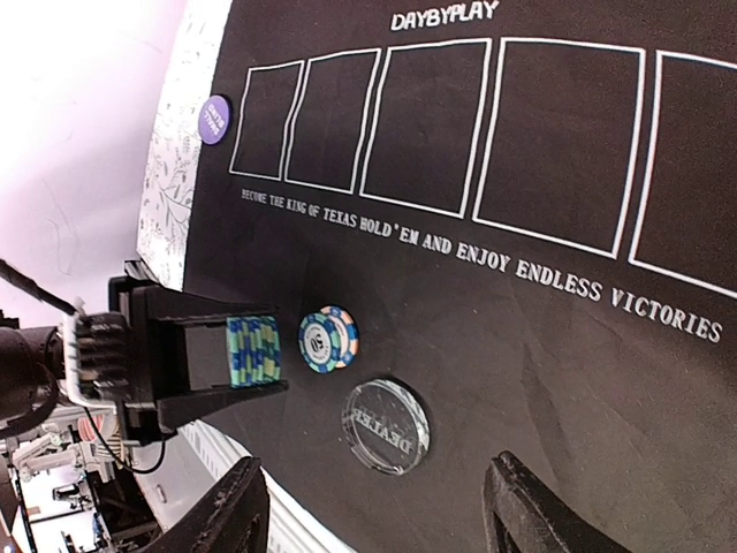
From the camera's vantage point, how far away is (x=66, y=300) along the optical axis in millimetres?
542

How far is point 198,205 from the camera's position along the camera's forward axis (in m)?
0.353

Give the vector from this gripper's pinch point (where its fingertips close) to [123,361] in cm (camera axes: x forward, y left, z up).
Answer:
(3.4, 9.6, 1.9)

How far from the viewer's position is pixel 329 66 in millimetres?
247

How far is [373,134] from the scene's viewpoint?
8.83 inches

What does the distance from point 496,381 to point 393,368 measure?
0.065 meters

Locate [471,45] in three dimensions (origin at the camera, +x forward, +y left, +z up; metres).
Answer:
(0.178, -0.053, 0.120)

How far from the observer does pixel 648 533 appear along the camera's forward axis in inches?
4.89

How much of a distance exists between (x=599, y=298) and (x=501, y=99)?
0.104 metres

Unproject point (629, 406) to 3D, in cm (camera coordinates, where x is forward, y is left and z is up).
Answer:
(13.8, -11.2, -5.7)

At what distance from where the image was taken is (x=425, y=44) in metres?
0.196

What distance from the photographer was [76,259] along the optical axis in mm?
536

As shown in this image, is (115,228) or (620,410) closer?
(620,410)

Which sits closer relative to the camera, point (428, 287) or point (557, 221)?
point (557, 221)

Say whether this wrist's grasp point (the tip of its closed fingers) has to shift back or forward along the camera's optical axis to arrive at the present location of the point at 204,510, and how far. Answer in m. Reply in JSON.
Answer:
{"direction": "back", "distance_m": 0.028}

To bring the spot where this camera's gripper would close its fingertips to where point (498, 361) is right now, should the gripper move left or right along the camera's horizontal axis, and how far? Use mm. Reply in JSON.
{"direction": "right", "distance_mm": 60}

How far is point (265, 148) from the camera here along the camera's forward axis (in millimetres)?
294

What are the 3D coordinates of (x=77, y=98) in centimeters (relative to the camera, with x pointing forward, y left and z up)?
(44.1, 44.7, 26.7)

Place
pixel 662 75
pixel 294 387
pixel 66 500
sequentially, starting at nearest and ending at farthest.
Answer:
pixel 662 75, pixel 294 387, pixel 66 500

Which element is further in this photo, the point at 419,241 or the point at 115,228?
the point at 115,228

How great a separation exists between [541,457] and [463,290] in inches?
3.66

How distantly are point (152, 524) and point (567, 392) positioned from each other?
3903 millimetres

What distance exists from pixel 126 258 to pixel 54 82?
0.330 meters

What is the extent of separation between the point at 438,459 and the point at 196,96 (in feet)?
1.442

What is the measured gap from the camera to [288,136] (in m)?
0.277

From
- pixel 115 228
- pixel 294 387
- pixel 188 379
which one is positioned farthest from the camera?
pixel 115 228

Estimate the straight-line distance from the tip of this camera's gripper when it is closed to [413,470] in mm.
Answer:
140
